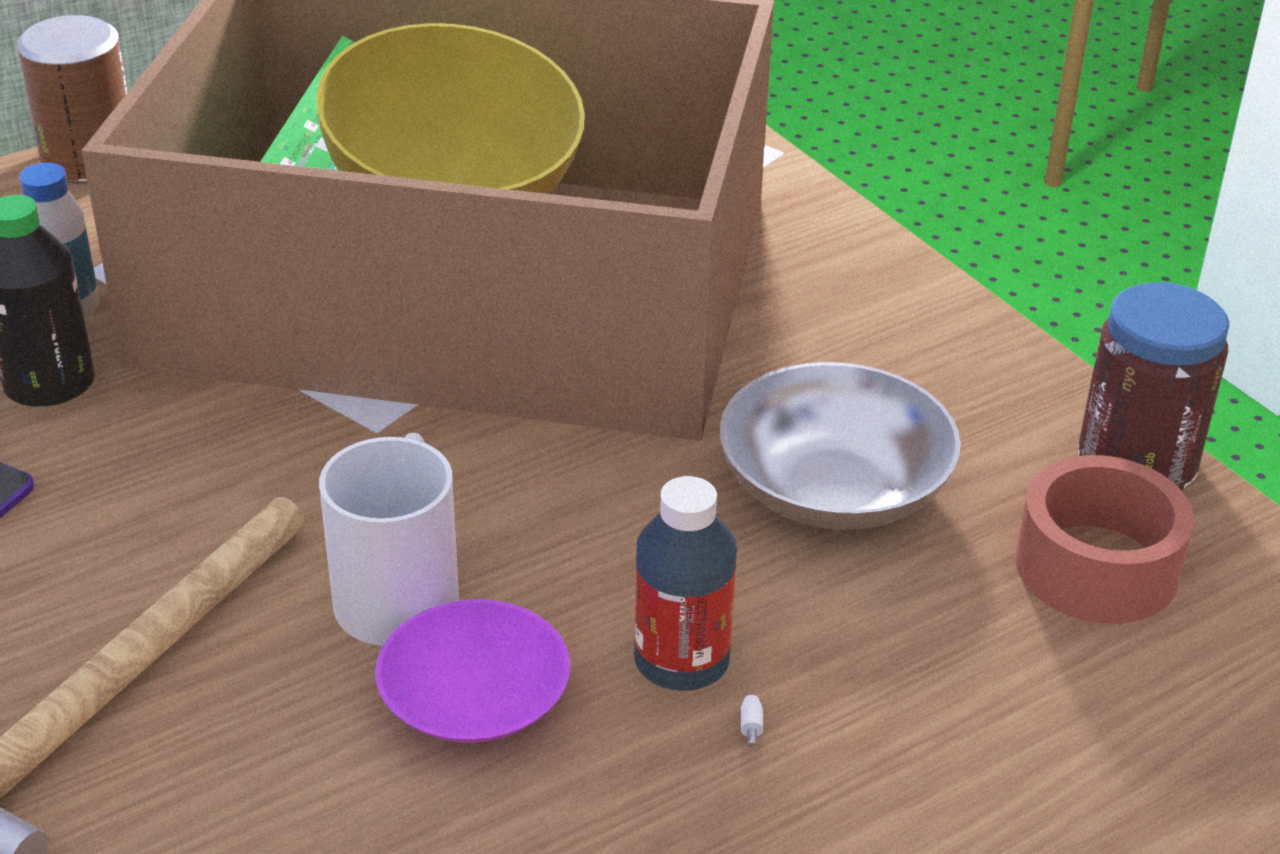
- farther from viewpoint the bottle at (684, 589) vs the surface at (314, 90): The surface at (314, 90)
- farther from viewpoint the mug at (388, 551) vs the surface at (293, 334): The surface at (293, 334)
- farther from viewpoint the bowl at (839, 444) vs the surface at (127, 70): The surface at (127, 70)
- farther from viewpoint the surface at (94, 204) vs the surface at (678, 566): The surface at (94, 204)
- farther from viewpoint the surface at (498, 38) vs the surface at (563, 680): The surface at (498, 38)
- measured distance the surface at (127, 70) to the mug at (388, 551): 0.8 metres
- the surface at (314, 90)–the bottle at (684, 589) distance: 0.5 metres
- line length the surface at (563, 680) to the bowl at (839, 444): 0.3 metres
